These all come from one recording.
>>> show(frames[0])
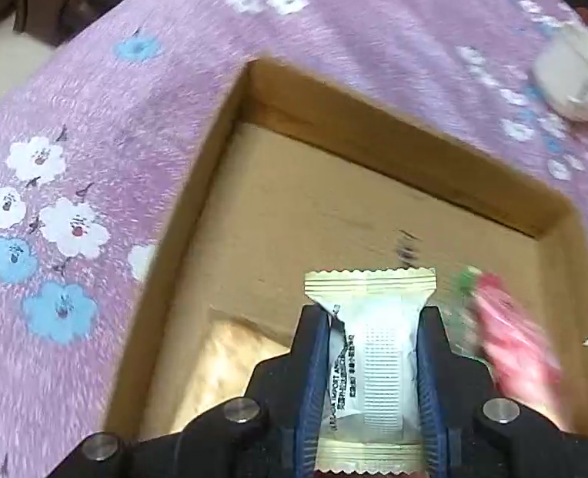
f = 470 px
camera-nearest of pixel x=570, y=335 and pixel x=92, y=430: pixel x=92, y=430
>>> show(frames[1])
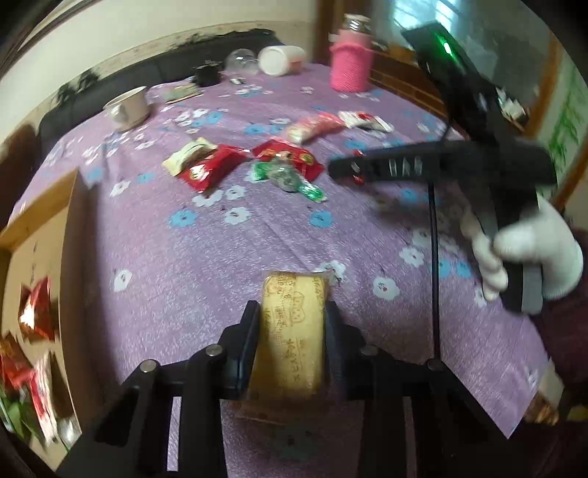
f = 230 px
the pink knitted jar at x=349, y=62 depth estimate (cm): 31.3
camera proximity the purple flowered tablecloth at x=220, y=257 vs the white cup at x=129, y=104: purple flowered tablecloth
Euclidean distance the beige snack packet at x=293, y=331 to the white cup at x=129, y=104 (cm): 41.2
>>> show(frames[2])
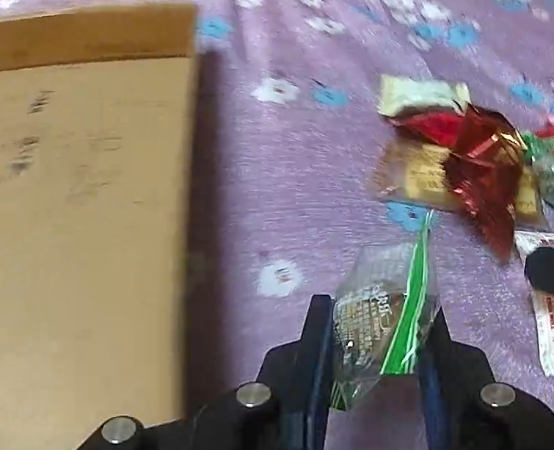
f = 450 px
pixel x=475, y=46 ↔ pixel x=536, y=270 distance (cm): 21.6
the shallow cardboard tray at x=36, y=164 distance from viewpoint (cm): 20.9
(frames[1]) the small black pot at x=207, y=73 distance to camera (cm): 38.0
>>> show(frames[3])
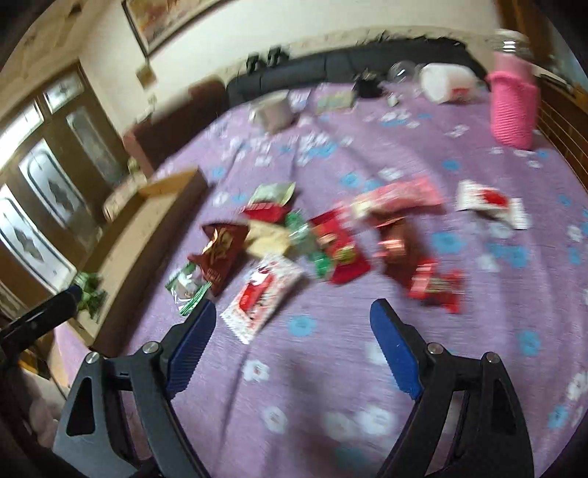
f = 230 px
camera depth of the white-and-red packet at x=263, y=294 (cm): 16.4
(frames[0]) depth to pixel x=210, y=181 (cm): 19.6
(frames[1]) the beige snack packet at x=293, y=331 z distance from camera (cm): 10.2
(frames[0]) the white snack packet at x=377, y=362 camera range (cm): 11.2
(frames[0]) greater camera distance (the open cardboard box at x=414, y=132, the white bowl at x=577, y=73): white bowl
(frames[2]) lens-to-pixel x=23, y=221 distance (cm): 18.7
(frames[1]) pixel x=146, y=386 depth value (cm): 5.2
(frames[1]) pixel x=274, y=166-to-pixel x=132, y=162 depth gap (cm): 3.2
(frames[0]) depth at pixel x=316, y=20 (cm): 28.3
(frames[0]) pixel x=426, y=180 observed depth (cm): 23.9
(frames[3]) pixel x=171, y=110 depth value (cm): 117.3
